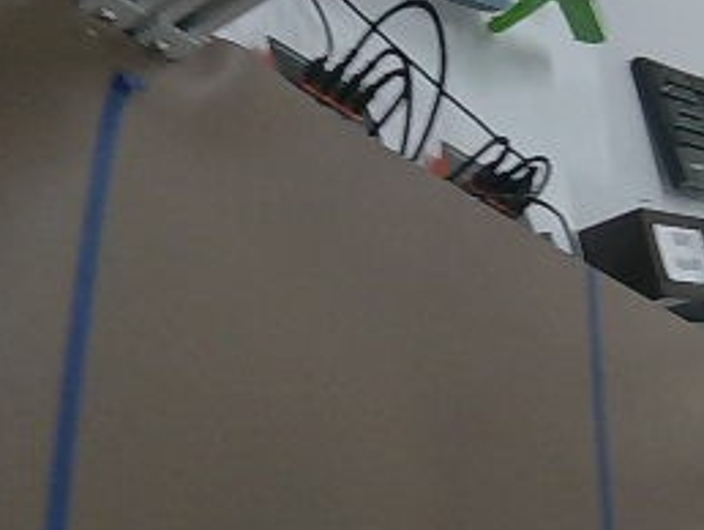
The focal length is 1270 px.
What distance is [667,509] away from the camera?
84.7 centimetres

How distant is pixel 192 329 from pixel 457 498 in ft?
0.626

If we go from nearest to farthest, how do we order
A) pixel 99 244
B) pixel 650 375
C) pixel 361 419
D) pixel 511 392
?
pixel 99 244, pixel 361 419, pixel 511 392, pixel 650 375

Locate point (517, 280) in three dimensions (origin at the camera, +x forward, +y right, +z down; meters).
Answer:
(0.809, 0.106, 0.010)

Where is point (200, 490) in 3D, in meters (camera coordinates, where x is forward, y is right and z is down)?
(0.590, -0.068, 0.102)

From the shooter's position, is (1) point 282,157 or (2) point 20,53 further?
(1) point 282,157

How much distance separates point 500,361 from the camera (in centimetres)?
77.3

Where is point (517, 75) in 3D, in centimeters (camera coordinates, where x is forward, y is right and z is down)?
(104.0, 13.7, -15.8)

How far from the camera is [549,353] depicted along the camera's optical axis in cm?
80.9

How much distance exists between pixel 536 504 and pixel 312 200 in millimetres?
227

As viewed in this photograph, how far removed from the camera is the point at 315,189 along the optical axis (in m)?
0.703

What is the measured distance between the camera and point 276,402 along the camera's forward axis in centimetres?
63.7

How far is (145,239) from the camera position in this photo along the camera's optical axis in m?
0.611

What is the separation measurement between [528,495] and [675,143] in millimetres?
536

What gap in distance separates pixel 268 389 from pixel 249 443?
1.23 inches

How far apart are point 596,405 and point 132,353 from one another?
357mm

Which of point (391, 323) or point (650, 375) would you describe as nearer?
point (391, 323)

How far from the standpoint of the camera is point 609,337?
86.4 centimetres

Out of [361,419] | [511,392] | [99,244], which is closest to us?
[99,244]

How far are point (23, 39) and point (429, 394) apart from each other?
291mm

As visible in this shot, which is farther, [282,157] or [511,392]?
[511,392]

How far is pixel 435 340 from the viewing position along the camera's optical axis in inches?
28.99

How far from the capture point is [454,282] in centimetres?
76.4
